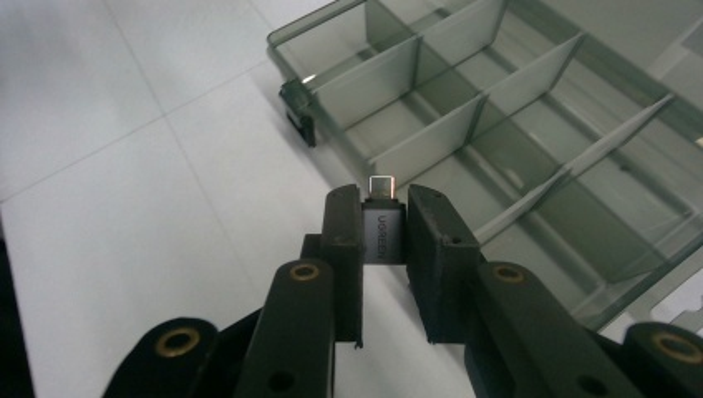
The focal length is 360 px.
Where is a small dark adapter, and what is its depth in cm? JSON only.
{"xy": [382, 208], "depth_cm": 9.6}
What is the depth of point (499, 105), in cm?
18.2
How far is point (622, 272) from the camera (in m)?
0.15
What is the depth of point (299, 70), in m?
0.22
